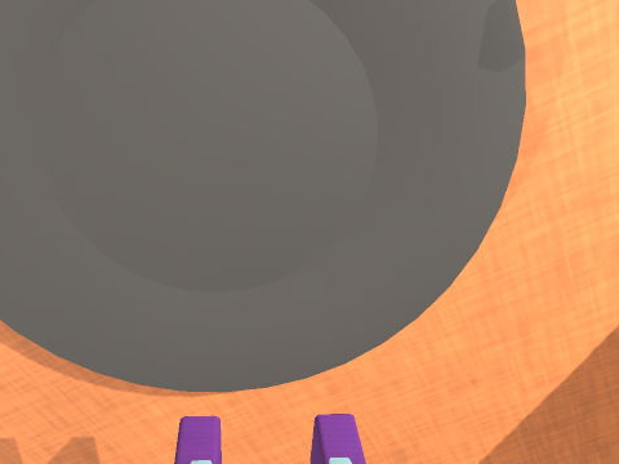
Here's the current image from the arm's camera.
Question: The plate @ (200, 169) is on the left or the right of the end effector?
Answer: Left

Question: Please say if point (9, 324) is on the left or right of the tool.
Answer: Left

Question: In the gripper frame, how far must I translate up or down so I'm aligned with the plate @ (200, 169)?
Answer: 1.2 in up

Question: How far forward until the jaws are level with the plate @ (200, 169)?
Answer: About 3.4 in

